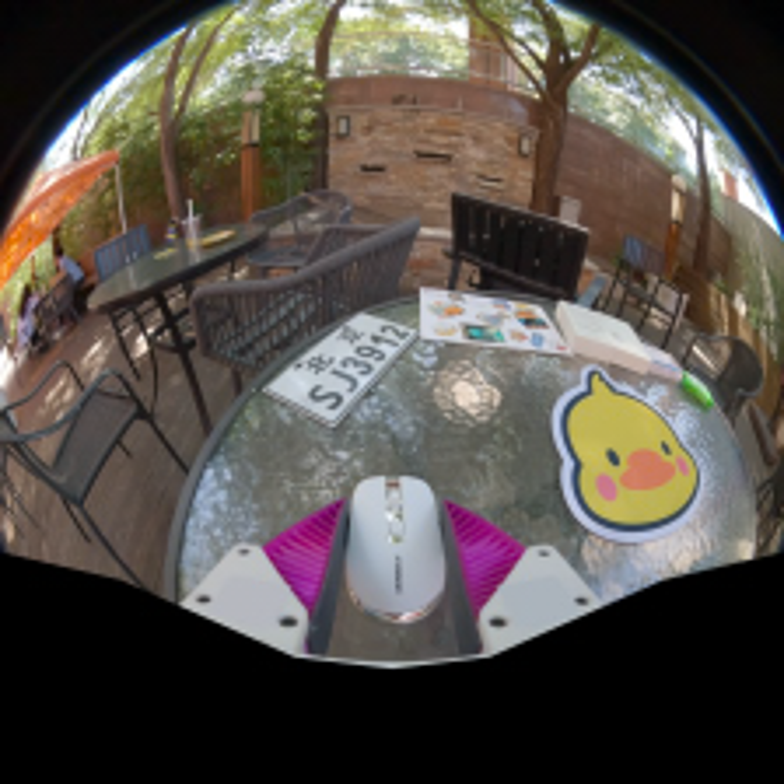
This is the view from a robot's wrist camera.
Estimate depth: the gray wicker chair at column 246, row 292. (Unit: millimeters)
550 millimetres
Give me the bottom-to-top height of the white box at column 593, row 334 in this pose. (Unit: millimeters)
28 millimetres
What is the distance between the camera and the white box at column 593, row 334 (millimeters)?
360 millimetres
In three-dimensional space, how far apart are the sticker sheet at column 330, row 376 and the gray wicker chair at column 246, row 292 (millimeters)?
391 millimetres
